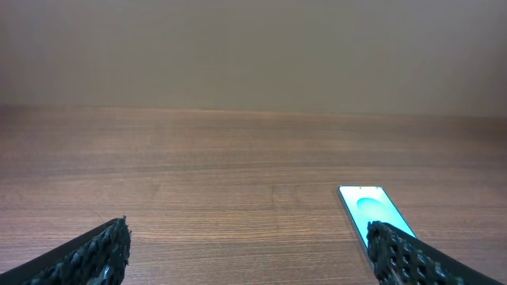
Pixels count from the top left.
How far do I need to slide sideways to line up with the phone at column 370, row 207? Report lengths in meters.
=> Probably 0.161 meters right.
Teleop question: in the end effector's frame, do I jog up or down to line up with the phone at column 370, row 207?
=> The gripper should go down.
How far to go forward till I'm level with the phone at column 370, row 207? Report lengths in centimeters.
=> The phone at column 370, row 207: 20.8 centimeters.
